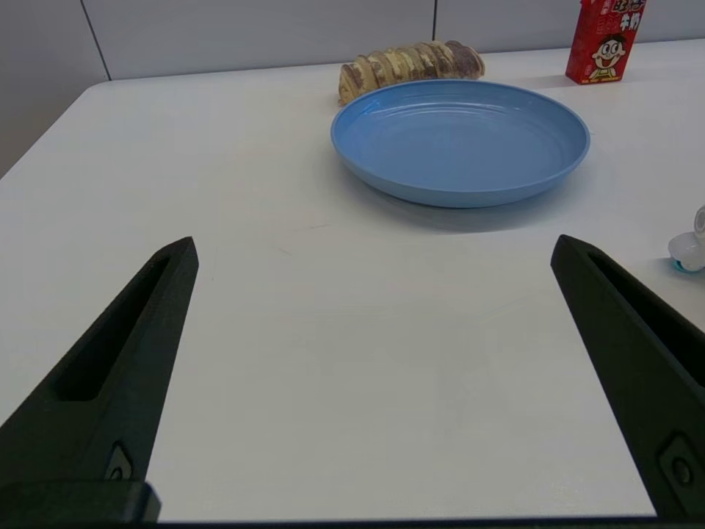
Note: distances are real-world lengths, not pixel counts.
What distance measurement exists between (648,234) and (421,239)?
0.477 ft

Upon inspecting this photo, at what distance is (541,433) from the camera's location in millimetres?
205

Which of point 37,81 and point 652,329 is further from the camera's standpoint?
point 37,81

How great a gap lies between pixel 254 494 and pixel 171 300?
0.125 meters

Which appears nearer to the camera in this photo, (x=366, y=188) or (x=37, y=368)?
(x=37, y=368)

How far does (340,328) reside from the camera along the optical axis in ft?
0.843

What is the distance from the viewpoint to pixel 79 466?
0.203ft

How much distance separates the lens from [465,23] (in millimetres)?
579

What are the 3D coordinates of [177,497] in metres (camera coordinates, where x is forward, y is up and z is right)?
(0.190, -0.095, -0.072)

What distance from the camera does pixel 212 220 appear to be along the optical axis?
1.120 feet

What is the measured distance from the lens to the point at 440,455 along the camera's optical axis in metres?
0.199

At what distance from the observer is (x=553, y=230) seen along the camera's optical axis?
0.314m

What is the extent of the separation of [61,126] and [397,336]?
1.461ft

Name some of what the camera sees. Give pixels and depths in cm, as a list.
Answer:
- plate (382, 186): 33.0 cm
- loaf (411, 65): 46.6 cm

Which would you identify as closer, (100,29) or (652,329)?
(652,329)

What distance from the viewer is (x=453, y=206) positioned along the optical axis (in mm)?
317

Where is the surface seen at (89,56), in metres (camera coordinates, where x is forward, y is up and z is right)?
(0.560, 0.249, -0.314)

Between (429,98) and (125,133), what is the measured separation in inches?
11.75
